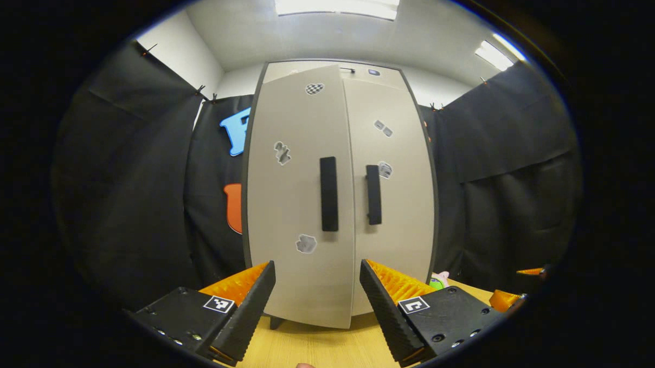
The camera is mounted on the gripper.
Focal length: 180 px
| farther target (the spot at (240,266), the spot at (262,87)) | the spot at (240,266) |
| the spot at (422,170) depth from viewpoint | 40 cm |
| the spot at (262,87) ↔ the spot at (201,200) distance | 71 cm |
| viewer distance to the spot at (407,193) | 38 cm |
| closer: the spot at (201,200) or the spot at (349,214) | the spot at (349,214) |
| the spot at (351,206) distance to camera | 32 cm |
